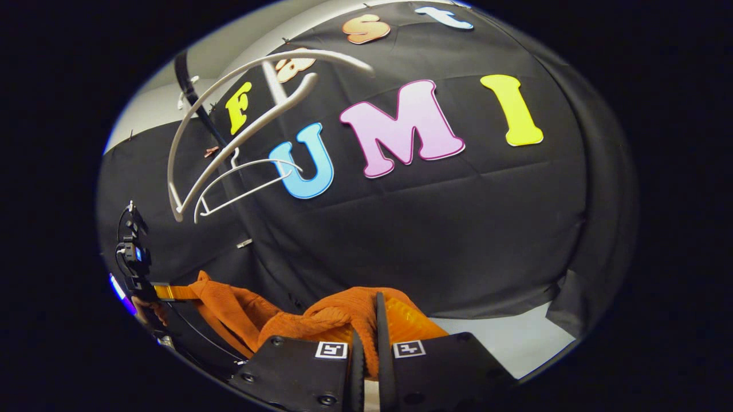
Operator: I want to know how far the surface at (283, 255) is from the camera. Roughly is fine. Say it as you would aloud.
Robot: one hundred one centimetres
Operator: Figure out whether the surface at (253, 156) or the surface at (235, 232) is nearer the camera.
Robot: the surface at (253, 156)
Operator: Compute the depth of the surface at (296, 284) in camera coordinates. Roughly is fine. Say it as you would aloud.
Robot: one hundred seven centimetres
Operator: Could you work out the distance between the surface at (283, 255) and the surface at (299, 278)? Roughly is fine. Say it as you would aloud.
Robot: twenty-one centimetres
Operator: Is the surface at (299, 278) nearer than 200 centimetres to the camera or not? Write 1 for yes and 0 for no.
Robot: 1
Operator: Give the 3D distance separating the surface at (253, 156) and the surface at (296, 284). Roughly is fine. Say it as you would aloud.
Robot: ninety-three centimetres
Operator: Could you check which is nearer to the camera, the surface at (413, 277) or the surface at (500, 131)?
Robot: the surface at (500, 131)
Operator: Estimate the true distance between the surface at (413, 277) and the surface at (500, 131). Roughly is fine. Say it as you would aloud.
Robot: seventy-three centimetres
